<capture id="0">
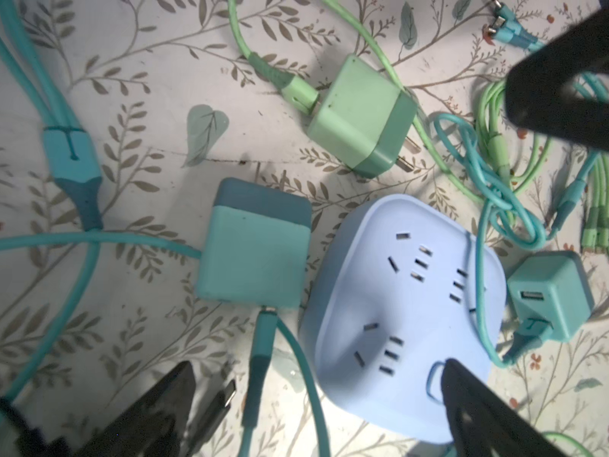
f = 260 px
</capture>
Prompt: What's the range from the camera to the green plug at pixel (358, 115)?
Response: 12.3 cm

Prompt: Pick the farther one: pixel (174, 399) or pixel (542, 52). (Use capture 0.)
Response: pixel (174, 399)

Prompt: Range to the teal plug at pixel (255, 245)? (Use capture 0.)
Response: 10.2 cm

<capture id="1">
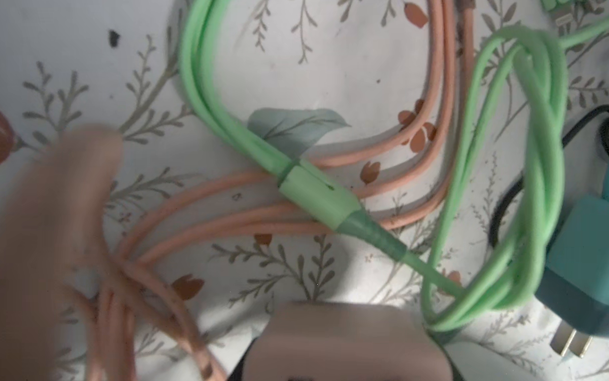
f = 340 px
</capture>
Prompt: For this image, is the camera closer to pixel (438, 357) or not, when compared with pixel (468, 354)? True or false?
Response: true

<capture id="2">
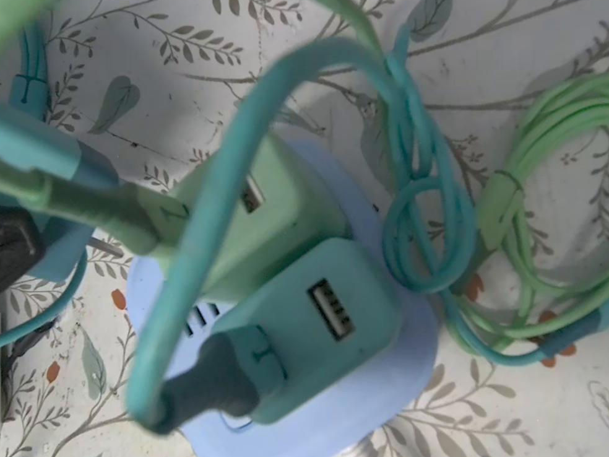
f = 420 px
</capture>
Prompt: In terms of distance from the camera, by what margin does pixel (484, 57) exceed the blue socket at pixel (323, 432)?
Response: 3.0 cm

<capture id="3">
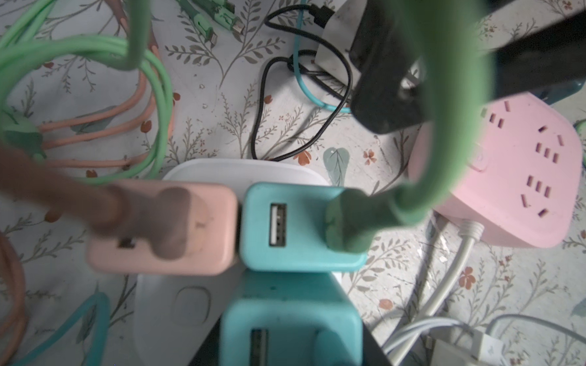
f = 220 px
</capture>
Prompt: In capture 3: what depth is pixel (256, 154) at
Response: 14.9 cm

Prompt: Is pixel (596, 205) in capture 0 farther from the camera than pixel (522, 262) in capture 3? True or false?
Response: true

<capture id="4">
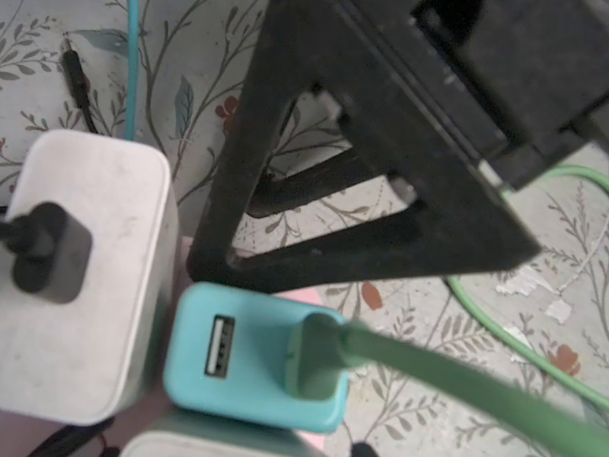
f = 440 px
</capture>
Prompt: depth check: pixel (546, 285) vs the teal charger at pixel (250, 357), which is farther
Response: pixel (546, 285)

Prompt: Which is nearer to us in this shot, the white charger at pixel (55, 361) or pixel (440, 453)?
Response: the white charger at pixel (55, 361)

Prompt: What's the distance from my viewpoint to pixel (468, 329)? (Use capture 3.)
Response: 14.3 cm

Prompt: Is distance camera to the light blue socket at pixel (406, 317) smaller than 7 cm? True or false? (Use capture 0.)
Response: false

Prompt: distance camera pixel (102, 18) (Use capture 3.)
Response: 15.5 cm

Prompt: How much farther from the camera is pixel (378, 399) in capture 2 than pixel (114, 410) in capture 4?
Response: 3.9 cm

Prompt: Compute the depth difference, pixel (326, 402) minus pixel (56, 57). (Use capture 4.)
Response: -9.2 cm

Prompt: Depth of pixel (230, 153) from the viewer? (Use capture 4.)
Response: 10.0 cm

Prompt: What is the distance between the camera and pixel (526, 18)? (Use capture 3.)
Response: 22.1 cm

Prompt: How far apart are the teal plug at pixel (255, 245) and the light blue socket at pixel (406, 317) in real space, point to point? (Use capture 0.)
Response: 7.5 cm

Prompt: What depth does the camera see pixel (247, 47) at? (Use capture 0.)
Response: 13.6 cm

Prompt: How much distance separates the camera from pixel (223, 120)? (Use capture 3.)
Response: 15.4 cm

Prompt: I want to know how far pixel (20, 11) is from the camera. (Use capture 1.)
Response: 9.3 cm

